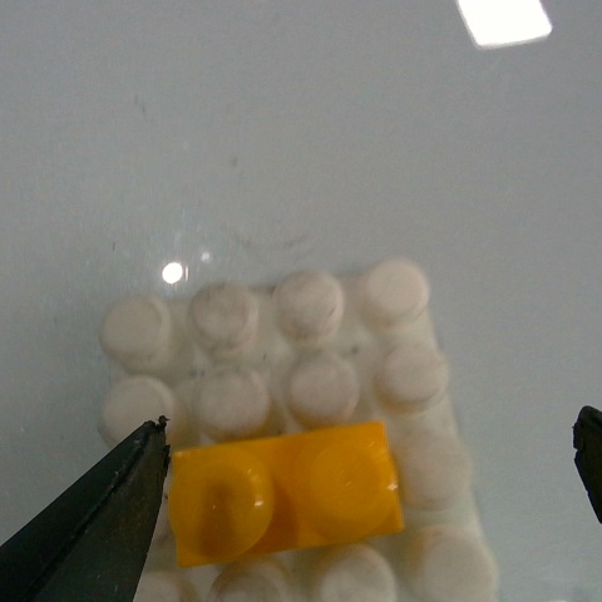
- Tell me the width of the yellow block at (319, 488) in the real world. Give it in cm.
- I'd say 2.9 cm.
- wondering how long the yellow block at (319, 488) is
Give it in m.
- I'd say 0.060 m.
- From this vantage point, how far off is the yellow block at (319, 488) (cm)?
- Around 12.8 cm.
